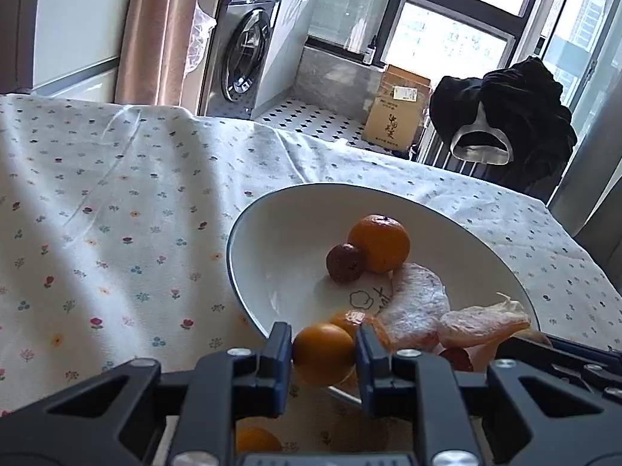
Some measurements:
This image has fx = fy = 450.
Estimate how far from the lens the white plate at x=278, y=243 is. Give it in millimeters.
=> 293
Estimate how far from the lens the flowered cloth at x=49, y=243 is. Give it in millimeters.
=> 236
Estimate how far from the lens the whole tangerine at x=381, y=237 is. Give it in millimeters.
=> 306
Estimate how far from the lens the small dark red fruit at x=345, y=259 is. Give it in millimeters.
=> 293
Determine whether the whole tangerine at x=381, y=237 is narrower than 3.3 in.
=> yes
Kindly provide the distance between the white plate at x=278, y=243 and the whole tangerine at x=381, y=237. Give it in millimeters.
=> 71
